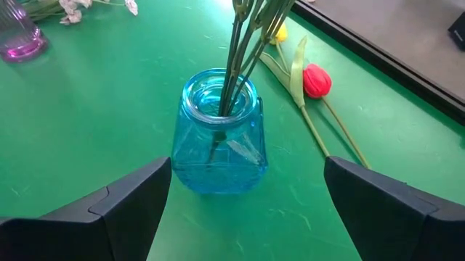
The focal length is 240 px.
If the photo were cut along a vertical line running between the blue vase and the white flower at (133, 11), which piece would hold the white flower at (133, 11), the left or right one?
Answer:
Left.
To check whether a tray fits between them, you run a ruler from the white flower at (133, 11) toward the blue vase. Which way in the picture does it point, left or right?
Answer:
Right.
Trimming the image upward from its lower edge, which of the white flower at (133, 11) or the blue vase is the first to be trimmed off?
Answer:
The blue vase.
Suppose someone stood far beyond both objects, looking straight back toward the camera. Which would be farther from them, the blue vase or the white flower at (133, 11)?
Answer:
The blue vase.
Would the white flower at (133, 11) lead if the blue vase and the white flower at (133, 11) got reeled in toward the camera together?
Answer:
No.
